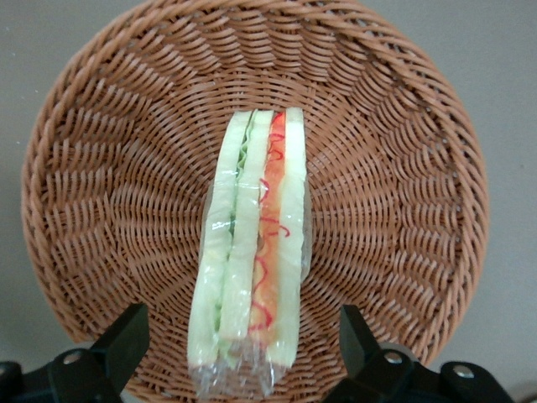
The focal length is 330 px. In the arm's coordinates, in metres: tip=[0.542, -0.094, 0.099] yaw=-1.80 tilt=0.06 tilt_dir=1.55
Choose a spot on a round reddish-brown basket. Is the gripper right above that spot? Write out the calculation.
Round reddish-brown basket: pixel (109, 168)
Where the gripper would land: (246, 310)
Offset right in the picture ~ -0.113 m
Offset up in the picture ~ 0.066 m
Picture right, in the arm's axes = (cos(yaw), sin(yaw)) = (cos(-1.80), sin(-1.80)) = (-0.227, -0.974)
Picture up, in the arm's axes = (-sin(yaw), cos(yaw)) = (0.974, -0.227)
Move = offset right * picture right + offset up * picture up = -0.113 * (-0.227, -0.974) + 0.066 * (0.974, -0.227) = (0.090, 0.095) m
Target = tip + move = (0.542, -0.094) + (0.090, 0.095) = (0.632, 0.001) m
Distance to move = sqrt(0.090**2 + 0.095**2) = 0.131 m
Lined up (within 0.02 m)? 0.131 >= 0.02, so no
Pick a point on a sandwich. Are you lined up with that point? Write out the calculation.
Sandwich: pixel (256, 243)
Where the gripper would land: (246, 310)
Offset right in the picture ~ 0.006 m
Offset up in the picture ~ 0.035 m
Picture right, in the arm's axes = (cos(yaw), sin(yaw)) = (cos(-1.80), sin(-1.80)) = (-0.227, -0.974)
Picture up, in the arm's axes = (-sin(yaw), cos(yaw)) = (0.974, -0.227)
Move = offset right * picture right + offset up * picture up = 0.006 * (-0.227, -0.974) + 0.035 * (0.974, -0.227) = (0.033, -0.014) m
Target = tip + move = (0.542, -0.094) + (0.033, -0.014) = (0.575, -0.108) m
Distance to move = sqrt(0.033**2 + (-0.014)**2) = 0.036 m
Lined up (within 0.02 m)? 0.036 >= 0.02, so no
